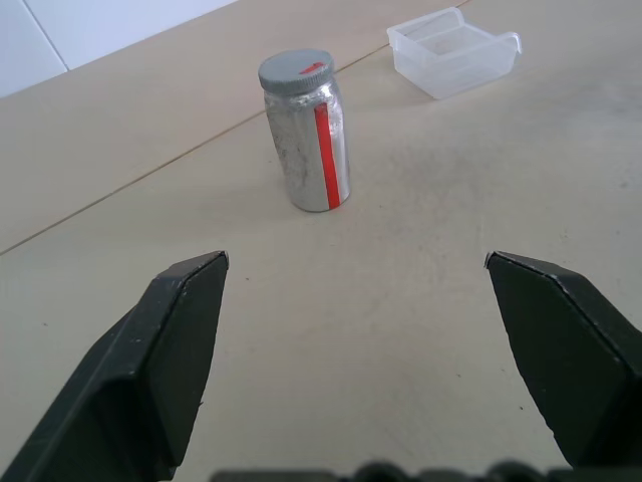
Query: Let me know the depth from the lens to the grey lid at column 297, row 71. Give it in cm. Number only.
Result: 25.0
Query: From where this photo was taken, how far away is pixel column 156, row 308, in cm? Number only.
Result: 6.8
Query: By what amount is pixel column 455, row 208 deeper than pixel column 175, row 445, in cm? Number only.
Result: 21.6
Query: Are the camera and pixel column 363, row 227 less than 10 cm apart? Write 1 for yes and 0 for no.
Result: 0
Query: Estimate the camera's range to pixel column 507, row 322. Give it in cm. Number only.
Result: 9.5
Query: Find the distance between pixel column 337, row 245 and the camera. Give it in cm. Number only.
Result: 27.7
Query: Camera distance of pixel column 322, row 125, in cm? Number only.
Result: 26.7
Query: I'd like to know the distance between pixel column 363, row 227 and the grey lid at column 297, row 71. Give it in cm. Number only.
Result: 11.4
